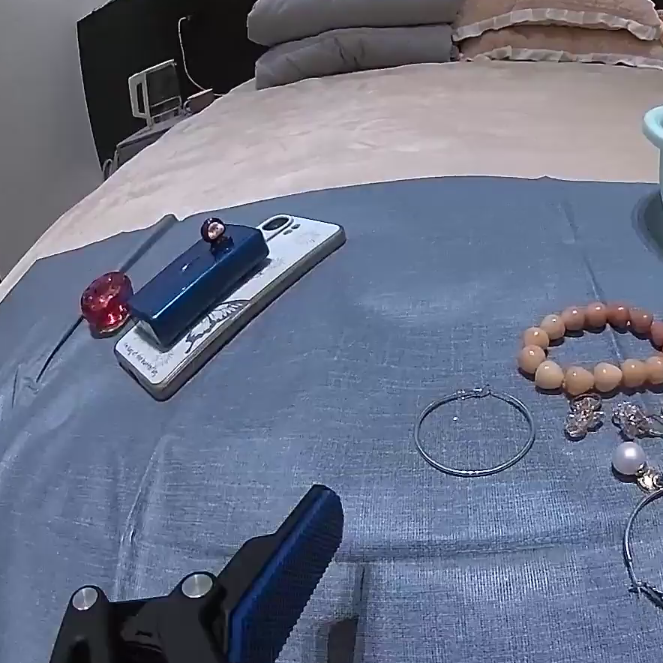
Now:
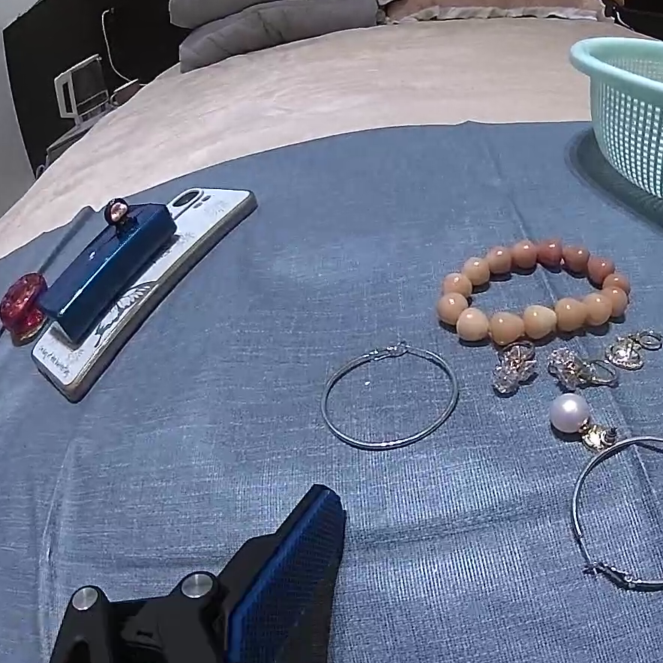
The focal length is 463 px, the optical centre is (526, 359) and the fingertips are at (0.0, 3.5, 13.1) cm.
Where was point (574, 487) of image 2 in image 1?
[628, 520]
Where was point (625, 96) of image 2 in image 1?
out of view
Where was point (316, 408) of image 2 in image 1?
[409, 435]
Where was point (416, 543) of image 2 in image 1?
[492, 555]
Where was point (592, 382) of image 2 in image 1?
[649, 433]
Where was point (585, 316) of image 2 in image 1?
[646, 375]
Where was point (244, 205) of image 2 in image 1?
[335, 239]
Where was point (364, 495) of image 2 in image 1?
[450, 512]
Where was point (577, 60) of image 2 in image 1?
[649, 130]
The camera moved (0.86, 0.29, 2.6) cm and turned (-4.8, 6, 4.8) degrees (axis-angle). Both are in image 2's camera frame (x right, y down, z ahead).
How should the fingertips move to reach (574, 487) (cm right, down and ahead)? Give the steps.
In image 1: (628, 520)
Lens distortion: too large to triangulate
Estimated depth ≈ 12.8 cm
Right of the camera = (x - centre x) · depth / focal length = (574 - 526) · 12.8 / 463 = 1.3 cm
Down from the camera = (y - centre y) · depth / focal length = (487 - 359) · 12.8 / 463 = 3.5 cm
Offset = (right, down, depth) - fingertips = (1.3, 3.5, 12.8) - (0.0, 3.5, 13.1) = (1.3, 0.0, -0.3) cm
Between the fingers? yes
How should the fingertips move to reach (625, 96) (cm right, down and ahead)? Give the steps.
In image 1: out of view, so can't triangulate
Estimated depth ≈ 20.7 cm
Right of the camera ≈ 5.1 cm
Down from the camera ≈ -13.6 cm
Offset = (right, down, depth) - fingertips = (5.1, -13.6, 20.7) - (0.0, 3.5, 13.1) = (5.1, -17.1, 7.6) cm
Between the fingers? no
